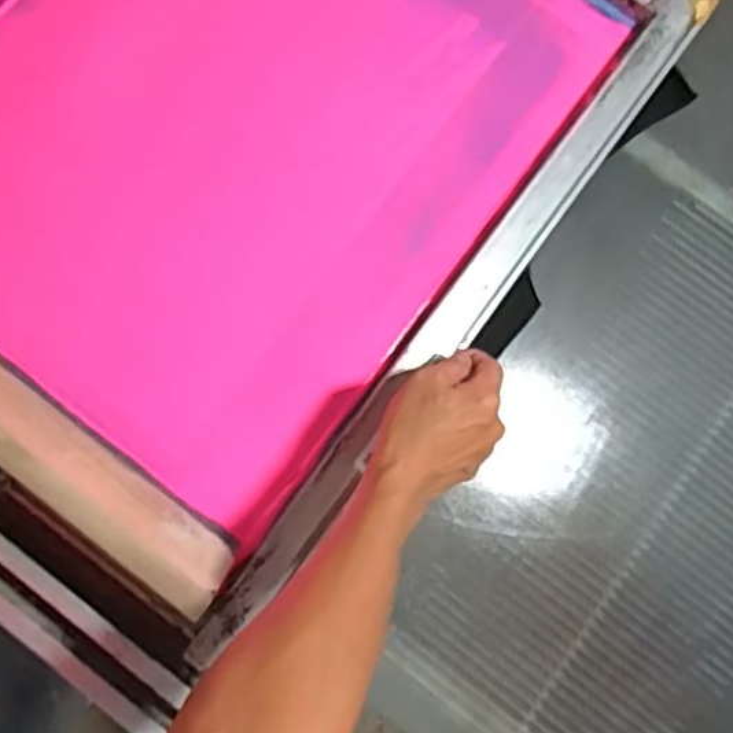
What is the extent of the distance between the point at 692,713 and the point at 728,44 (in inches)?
22.52

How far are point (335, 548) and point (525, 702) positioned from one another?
26.9cm

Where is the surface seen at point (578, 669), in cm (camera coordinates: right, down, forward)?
(16.3, 23.8, 65.5)

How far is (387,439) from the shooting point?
542 millimetres

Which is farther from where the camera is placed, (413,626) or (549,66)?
(549,66)

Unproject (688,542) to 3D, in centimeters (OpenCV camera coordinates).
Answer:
(25.8, 14.3, 68.5)

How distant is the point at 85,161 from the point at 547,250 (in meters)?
0.441

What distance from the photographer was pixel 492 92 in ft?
2.328

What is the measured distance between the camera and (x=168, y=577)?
50.4 centimetres

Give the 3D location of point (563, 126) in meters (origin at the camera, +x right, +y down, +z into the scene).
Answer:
(0.169, -0.212, 0.705)

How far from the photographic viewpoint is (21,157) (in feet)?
2.292

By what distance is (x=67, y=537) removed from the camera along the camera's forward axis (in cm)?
57.5

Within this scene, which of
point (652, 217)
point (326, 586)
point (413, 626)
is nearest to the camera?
point (326, 586)

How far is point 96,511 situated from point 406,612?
268mm

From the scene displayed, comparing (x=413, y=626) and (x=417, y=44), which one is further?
(x=417, y=44)

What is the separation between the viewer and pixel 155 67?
0.726 metres

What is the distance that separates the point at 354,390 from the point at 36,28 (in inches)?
17.23

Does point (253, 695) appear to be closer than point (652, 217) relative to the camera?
Yes

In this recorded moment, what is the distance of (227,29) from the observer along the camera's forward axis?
2.366 ft

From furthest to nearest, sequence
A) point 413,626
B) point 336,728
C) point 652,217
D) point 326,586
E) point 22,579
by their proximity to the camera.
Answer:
point 652,217 > point 413,626 > point 22,579 > point 326,586 > point 336,728

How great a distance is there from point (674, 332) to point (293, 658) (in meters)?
0.462

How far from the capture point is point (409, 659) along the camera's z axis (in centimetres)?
63.3

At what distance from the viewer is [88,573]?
0.577 metres
